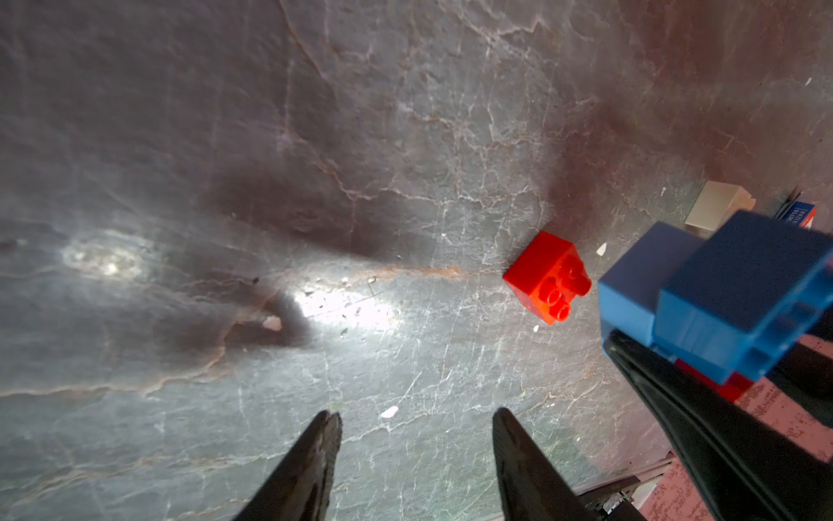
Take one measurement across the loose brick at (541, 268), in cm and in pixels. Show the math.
Physical size ≈ 3.4 cm
Edge pixels: (522, 252), (575, 297)
Size in the image = sqrt((575 - 522)^2 + (297 - 252)^2) = 70 px
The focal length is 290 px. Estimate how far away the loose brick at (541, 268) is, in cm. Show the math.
Distance from the camera = focal length * physical size / size in the image = 290 * 3.4 / 70 = 14.1 cm
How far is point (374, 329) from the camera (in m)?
0.13
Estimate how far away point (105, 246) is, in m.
0.08
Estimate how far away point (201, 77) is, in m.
0.07
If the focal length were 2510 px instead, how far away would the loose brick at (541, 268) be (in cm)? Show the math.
Distance from the camera = focal length * physical size / size in the image = 2510 * 3.4 / 70 = 121.9 cm
